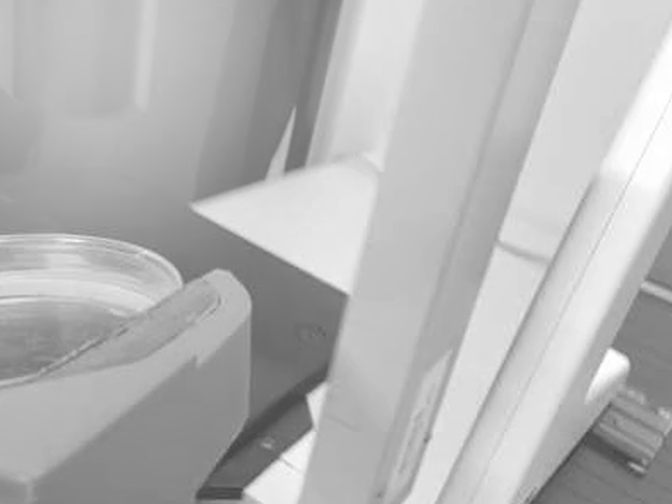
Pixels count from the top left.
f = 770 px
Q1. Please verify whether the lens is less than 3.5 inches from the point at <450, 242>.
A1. no

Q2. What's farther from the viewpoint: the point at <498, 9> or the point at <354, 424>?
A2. the point at <354, 424>

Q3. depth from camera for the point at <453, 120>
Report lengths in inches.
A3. approximately 7.3 inches

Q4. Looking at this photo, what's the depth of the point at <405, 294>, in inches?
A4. approximately 8.1 inches

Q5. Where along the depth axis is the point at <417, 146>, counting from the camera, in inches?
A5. approximately 7.6 inches

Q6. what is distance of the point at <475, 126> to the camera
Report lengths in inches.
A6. approximately 7.2 inches

